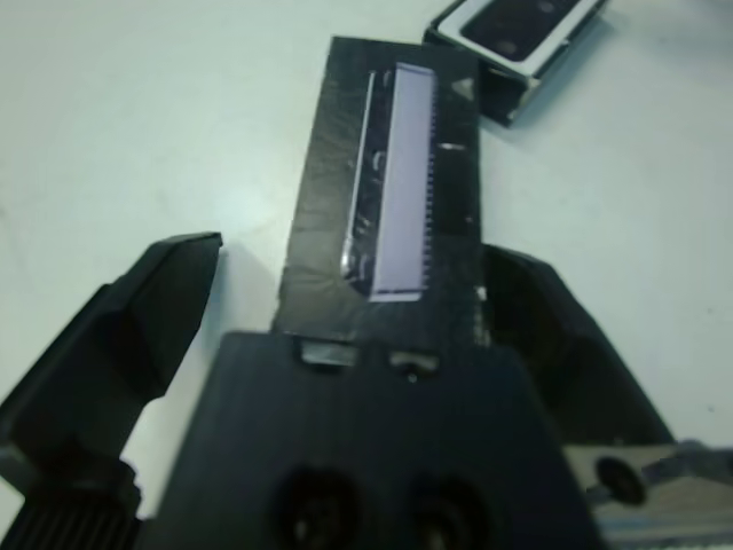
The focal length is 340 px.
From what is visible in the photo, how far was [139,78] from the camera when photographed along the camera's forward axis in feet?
0.477

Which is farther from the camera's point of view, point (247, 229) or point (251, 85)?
point (251, 85)

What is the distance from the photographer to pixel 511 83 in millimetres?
122

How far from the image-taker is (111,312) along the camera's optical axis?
0.066 m

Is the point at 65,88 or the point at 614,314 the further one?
the point at 65,88

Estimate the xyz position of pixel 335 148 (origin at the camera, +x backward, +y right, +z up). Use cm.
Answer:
(-10.5, -0.4, 4.0)

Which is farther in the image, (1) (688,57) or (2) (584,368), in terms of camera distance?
(1) (688,57)

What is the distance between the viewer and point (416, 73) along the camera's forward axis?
0.118 m

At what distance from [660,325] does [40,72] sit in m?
0.266

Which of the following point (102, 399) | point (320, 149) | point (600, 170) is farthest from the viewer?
point (600, 170)

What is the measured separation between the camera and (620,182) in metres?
0.128

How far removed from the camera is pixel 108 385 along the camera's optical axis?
0.067 m

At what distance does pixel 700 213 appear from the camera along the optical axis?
0.124m

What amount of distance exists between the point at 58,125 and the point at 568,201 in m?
0.203

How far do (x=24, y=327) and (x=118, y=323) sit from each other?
0.228ft

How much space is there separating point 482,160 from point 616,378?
0.095 meters

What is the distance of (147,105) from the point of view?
14.0 cm

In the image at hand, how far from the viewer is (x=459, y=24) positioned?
0.131 metres

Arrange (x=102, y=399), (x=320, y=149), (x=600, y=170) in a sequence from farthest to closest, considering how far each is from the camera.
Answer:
(x=600, y=170), (x=320, y=149), (x=102, y=399)

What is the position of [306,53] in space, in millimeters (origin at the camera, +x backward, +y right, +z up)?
(-152, -18, 101)

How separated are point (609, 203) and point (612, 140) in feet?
0.105

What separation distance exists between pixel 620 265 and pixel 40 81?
0.807 feet

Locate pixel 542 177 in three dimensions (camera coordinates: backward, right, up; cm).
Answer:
(-12.9, 7.5, 3.8)
